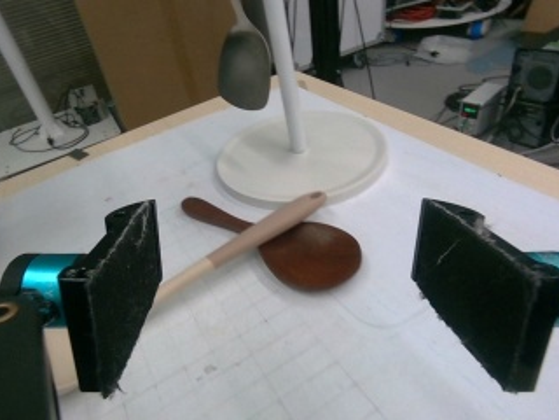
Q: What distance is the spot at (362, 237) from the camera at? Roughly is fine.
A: 14 inches
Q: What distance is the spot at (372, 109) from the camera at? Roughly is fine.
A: 23 inches
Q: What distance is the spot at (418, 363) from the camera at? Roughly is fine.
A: 10 inches
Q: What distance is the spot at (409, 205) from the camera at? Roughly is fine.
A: 15 inches
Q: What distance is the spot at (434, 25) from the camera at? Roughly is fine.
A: 97 inches
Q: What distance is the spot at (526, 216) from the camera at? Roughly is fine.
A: 14 inches
